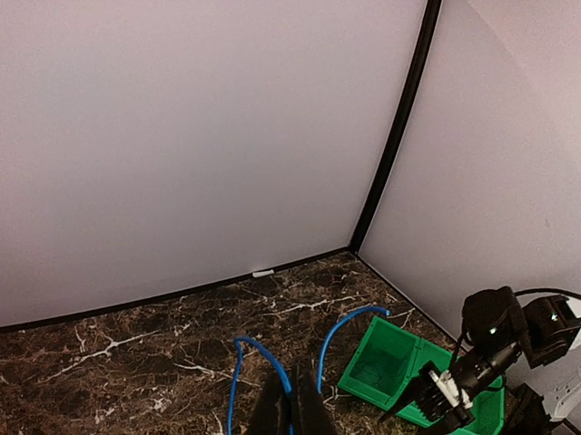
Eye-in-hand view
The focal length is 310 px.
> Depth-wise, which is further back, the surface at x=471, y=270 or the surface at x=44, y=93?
the surface at x=471, y=270
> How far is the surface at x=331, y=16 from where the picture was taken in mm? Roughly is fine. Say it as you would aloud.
five hundred sixty-one millimetres
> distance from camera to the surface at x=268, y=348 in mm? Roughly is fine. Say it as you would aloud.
six hundred twenty millimetres
